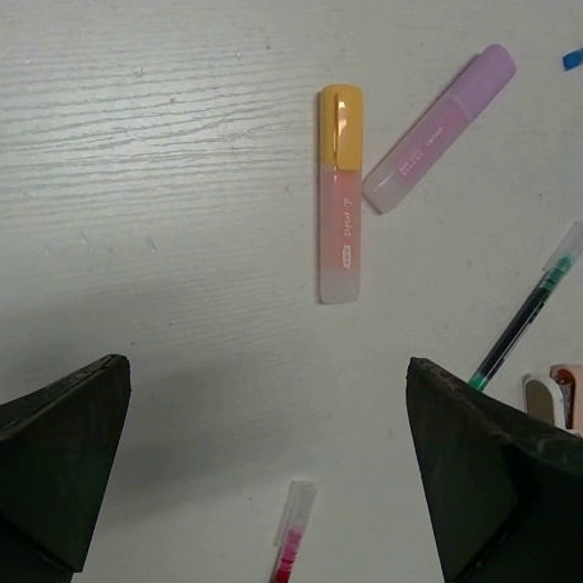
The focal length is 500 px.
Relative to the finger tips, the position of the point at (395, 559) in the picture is lower.
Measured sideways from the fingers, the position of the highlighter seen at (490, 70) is 12 cm to the right.
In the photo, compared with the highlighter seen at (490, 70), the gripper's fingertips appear lower.
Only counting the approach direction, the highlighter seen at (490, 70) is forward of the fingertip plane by 21 cm.
